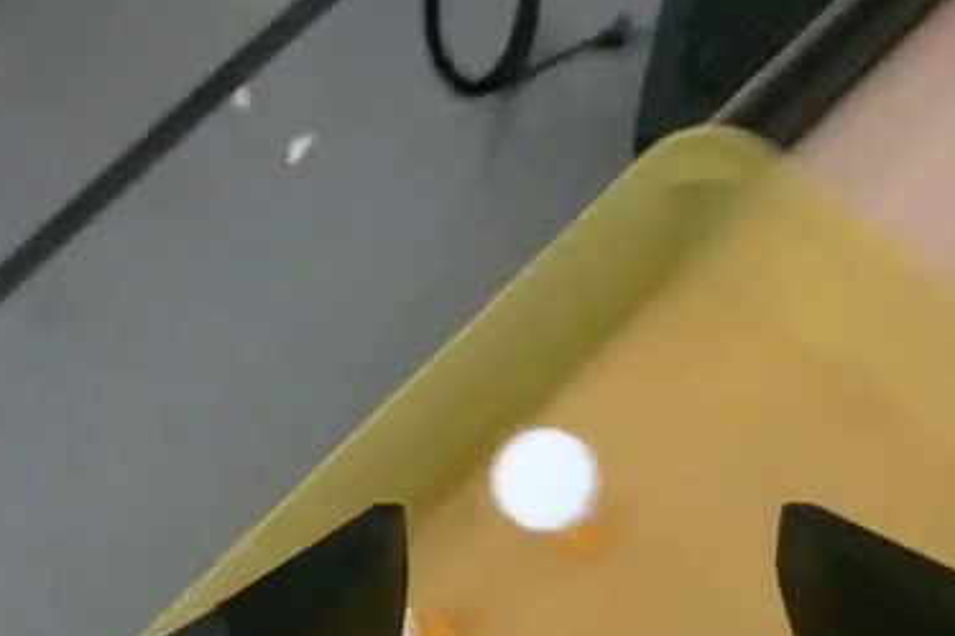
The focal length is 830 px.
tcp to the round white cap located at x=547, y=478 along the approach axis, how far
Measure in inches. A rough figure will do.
3
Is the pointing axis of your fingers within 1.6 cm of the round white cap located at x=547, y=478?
no
